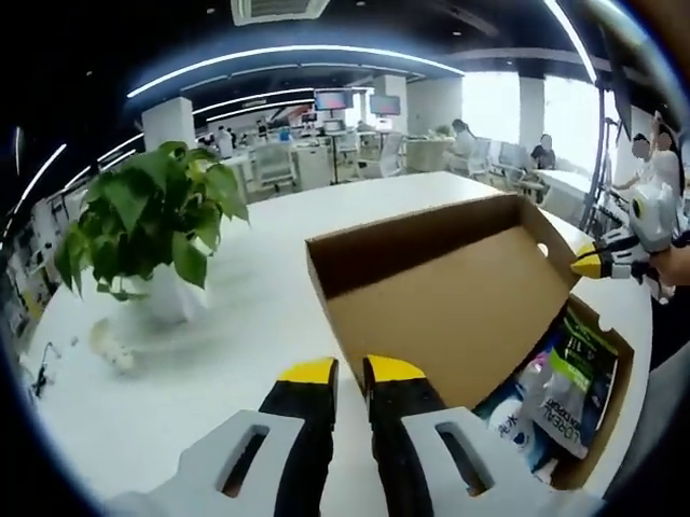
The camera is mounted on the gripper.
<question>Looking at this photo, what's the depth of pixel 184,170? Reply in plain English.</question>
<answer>The range from the camera to pixel 184,170 is 24.8 centimeters.</answer>
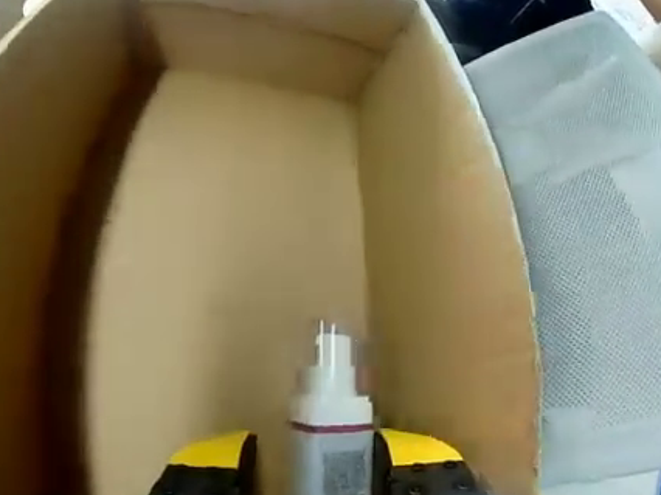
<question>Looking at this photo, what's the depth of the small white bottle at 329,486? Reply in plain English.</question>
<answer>The range from the camera to the small white bottle at 329,486 is 7.3 centimeters.</answer>
